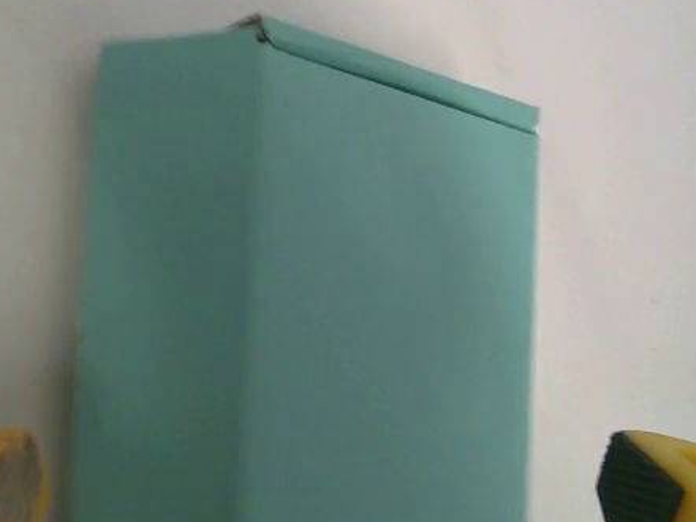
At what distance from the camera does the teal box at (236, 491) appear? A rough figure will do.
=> 11 cm
